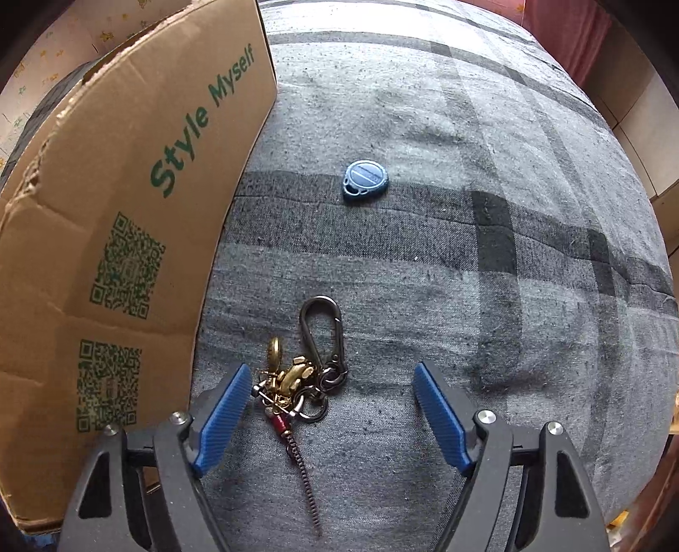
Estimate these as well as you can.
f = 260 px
At what distance from the camera does the keys near (297, 374) appear?
1. 7 in
2. 5 in

2

Point (307, 260) and point (170, 285): which one is nearer to the camera?
1. point (307, 260)
2. point (170, 285)

2

From the viewpoint of this shot, is point (145, 121) under 1.8 in away?
1. Yes
2. No

2

depth check: point (263, 503) beyond point (461, 405)?
1. No
2. Yes

2

Quick one: depth of point (411, 350)?
1. 2 in
2. 10 in
3. 20 in
4. 5 in

4

In this picture, how far from the camera is point (414, 355)?
1. 7 in
2. 5 in
3. 12 in

2

What's the as-the-crow-flies distance from point (145, 121) to the keys near (297, 374)?
1. 5 in
2. 24 in
3. 11 in
4. 51 in

1

